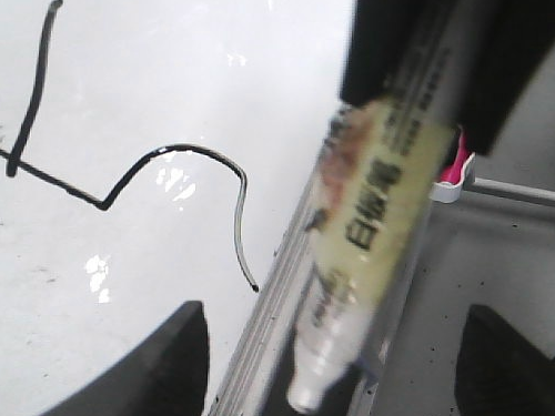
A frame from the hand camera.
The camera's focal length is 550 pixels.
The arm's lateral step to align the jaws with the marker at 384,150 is 1 centimeter to the right.
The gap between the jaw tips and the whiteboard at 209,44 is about 17 centimeters.
